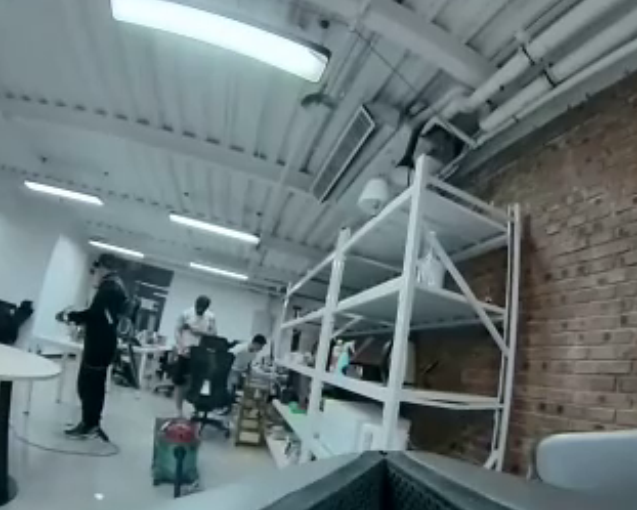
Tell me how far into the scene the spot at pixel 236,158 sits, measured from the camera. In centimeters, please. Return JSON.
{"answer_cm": 302.5}
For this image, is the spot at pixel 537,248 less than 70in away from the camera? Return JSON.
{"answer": true}
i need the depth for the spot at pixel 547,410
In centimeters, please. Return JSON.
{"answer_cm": 92.9}
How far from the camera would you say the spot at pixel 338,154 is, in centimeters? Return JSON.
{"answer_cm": 243.0}
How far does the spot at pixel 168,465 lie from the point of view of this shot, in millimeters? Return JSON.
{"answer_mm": 1850}
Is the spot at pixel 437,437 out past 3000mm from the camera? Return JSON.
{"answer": false}
